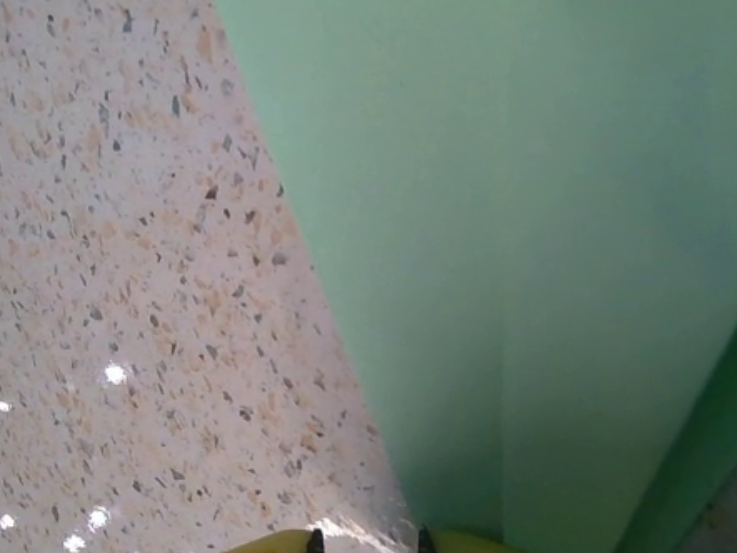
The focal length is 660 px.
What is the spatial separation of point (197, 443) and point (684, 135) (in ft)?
0.325

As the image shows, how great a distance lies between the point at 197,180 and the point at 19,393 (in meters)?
0.101

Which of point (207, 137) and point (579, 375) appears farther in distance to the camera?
point (207, 137)

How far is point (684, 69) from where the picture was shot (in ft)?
0.203

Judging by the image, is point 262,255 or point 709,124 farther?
point 262,255

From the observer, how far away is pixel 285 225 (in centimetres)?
9.8

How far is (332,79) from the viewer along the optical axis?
87mm

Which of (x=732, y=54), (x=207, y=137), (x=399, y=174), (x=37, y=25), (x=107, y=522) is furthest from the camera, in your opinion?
(x=107, y=522)

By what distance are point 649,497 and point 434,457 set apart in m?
0.028

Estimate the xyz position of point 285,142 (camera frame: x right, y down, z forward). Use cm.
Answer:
(-1.2, -1.9, 9.4)

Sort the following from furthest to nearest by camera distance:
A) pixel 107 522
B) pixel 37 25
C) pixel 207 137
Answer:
pixel 107 522 → pixel 37 25 → pixel 207 137

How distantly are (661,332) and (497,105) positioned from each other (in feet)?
0.099

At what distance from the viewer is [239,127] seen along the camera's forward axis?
99 millimetres

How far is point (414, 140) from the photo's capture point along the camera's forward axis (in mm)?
81

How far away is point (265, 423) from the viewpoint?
0.110 meters

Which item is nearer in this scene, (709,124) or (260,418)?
(709,124)

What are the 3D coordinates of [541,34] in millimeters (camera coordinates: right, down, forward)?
(18, -25, 70)

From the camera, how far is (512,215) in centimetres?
7.5

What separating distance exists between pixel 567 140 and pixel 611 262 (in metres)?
0.014

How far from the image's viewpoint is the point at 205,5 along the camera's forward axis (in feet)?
0.323

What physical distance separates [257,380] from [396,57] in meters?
0.057

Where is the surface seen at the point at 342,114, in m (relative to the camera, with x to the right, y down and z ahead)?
(-0.003, -0.021, 0.087)

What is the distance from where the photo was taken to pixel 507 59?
7.2 cm
